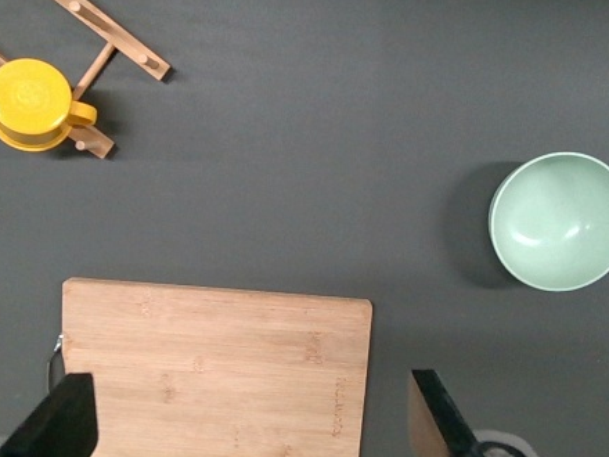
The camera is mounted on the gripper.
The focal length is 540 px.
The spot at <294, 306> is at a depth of 0.574m.
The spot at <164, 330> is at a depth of 0.579m.
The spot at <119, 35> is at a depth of 0.516m.
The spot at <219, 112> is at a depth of 0.553m.
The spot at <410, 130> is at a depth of 0.557m.
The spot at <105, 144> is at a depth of 0.544m.
